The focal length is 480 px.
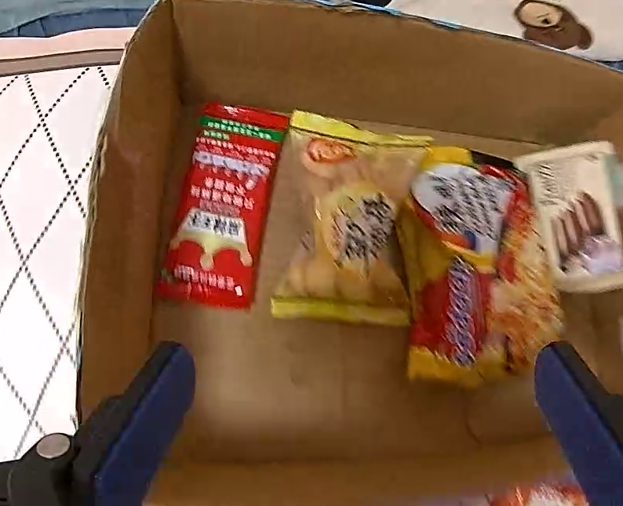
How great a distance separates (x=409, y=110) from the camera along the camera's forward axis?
0.325 metres

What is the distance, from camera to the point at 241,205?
298mm

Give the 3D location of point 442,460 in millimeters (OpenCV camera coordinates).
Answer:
(73, 123, 256)

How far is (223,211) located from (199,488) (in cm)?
16.4

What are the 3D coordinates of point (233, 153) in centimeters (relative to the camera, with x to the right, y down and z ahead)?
(-5.1, -6.4, 30.6)

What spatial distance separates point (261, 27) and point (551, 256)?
0.798 ft

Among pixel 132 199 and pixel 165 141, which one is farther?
pixel 165 141

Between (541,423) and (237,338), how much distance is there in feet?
0.696

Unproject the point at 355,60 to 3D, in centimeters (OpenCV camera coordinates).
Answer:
(2.5, -11.7, 27.7)

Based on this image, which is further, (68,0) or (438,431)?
(68,0)

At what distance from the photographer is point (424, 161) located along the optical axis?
0.320m

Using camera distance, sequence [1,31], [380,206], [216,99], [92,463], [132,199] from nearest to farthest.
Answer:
1. [92,463]
2. [132,199]
3. [380,206]
4. [216,99]
5. [1,31]

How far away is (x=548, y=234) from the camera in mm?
312

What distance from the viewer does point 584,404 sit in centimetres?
8.2

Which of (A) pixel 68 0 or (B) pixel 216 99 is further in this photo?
(A) pixel 68 0

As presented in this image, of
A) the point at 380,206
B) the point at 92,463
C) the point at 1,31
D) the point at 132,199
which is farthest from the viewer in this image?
the point at 1,31

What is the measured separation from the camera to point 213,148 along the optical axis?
304mm

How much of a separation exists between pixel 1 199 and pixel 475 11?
32.32 inches

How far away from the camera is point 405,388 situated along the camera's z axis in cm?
28.9

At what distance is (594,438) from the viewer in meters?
0.077

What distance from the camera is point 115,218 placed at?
0.218m

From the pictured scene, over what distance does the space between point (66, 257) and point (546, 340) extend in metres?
0.315

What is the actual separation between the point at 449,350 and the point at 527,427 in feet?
0.310
